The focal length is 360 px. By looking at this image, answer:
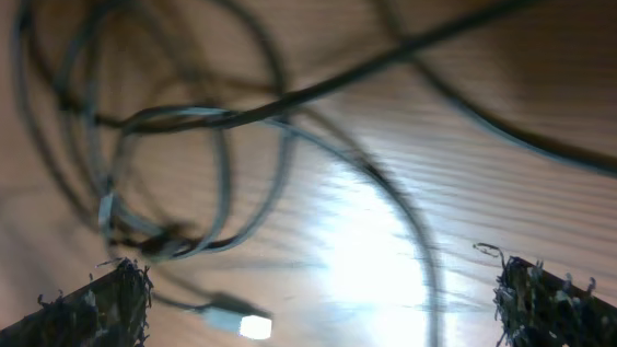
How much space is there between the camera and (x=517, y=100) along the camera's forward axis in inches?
5.26

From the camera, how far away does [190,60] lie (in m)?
0.18

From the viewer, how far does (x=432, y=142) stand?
0.15 meters

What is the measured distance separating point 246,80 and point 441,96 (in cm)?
9.2

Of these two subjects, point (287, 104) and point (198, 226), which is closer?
point (287, 104)

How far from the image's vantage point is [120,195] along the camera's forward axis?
23.4 centimetres

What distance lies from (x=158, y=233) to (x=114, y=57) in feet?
0.36

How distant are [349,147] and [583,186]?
9.4 centimetres

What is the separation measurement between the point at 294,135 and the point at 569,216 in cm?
12.1

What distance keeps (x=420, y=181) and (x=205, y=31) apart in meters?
0.13

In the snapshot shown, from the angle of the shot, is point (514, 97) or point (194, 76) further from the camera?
point (194, 76)

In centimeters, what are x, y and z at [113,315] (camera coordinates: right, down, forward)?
(-4.4, 3.2, 8.2)

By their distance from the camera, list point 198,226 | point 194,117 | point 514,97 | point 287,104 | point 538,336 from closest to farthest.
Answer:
point 538,336 < point 514,97 < point 287,104 < point 194,117 < point 198,226

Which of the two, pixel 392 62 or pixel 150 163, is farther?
pixel 150 163

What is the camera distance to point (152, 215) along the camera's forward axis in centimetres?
22.8

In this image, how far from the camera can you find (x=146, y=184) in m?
0.22

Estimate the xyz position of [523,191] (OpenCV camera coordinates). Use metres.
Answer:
(0.087, 0.007, 0.142)

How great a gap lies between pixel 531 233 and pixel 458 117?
0.06 metres

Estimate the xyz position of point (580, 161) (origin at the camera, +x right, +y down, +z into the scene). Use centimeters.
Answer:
(10.3, -0.5, 13.1)

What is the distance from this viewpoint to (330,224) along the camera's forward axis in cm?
18.0

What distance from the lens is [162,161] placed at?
0.21 meters

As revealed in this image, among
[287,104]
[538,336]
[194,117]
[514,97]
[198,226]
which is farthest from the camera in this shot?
[198,226]

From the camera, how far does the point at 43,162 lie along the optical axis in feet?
0.84
